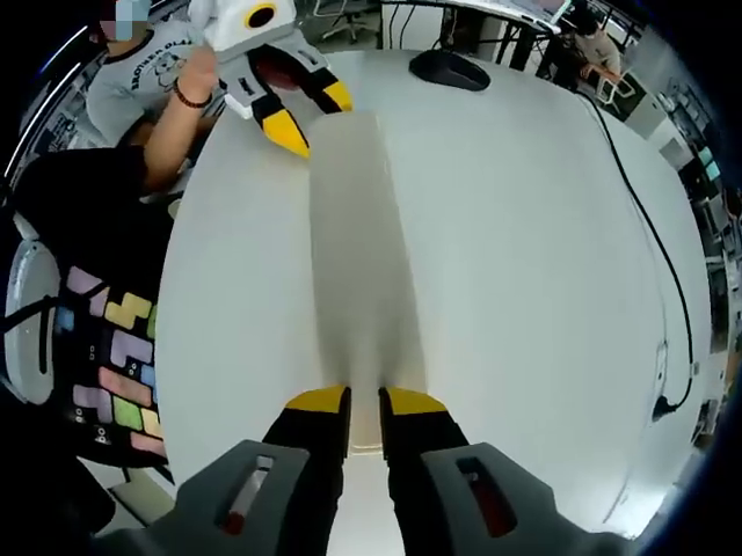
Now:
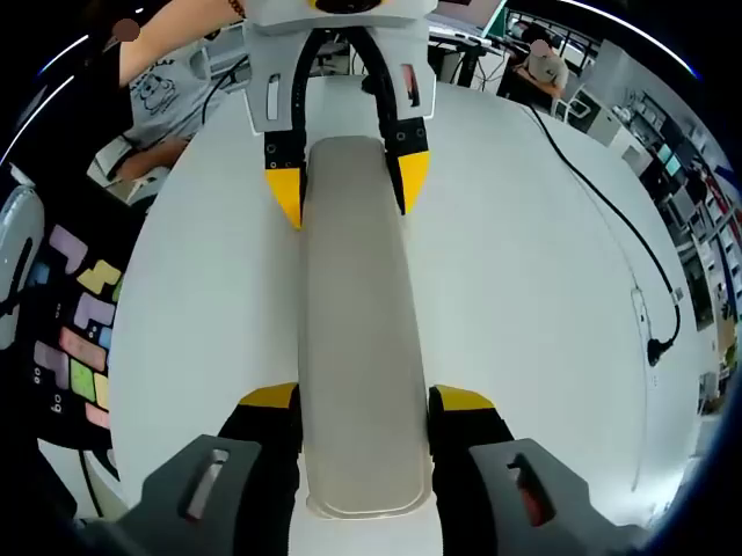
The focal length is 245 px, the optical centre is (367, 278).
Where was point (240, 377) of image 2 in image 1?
hidden
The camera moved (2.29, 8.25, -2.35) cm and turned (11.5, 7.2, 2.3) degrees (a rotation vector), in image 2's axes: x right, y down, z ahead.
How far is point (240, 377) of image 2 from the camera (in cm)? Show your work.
Match in image 1: hidden, so can't triangulate
Depth by eye ~ 12.9 cm
